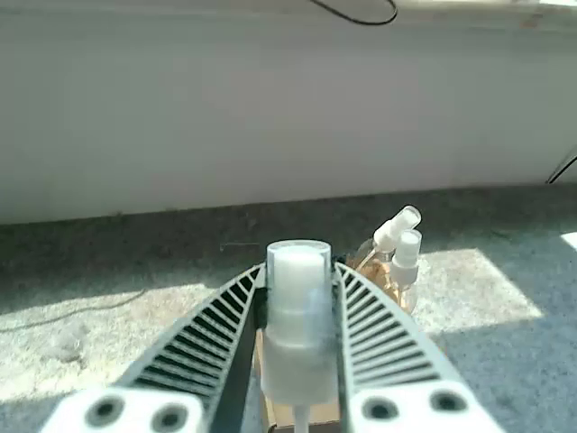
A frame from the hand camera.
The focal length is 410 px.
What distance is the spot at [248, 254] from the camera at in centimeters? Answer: 47.4 cm
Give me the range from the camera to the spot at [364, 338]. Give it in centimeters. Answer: 9.8 cm
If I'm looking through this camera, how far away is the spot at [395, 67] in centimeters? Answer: 44.9 cm
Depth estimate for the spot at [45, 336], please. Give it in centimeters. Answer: 37.9 cm
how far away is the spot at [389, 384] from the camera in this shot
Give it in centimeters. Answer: 8.3 cm
